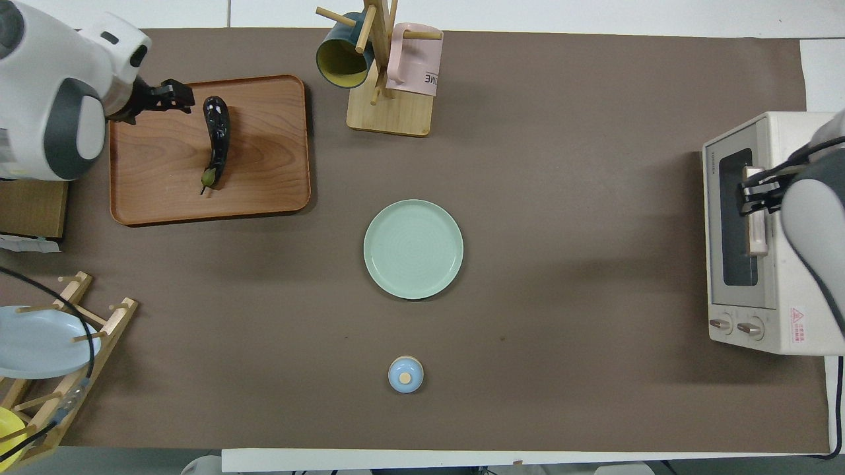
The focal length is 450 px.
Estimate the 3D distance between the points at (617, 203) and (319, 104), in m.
0.60
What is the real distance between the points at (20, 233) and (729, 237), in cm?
128.4
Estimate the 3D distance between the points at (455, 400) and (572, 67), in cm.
67.4
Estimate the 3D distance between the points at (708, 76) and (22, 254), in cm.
135.0
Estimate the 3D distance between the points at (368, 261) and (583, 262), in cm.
40.3
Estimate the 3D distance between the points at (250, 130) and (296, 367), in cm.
45.6
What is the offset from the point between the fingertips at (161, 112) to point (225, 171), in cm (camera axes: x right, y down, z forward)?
7.0, 8.6, 8.6
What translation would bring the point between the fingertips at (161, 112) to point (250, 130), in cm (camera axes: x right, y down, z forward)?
11.3, 0.7, 9.8
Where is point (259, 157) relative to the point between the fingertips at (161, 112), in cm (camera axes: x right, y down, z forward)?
13.1, 5.9, 9.3
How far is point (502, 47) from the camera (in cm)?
88.4
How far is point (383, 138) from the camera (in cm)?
87.4
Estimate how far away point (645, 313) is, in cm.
84.2
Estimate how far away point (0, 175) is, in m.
0.48
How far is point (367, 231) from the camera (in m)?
0.85
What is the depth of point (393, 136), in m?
0.87
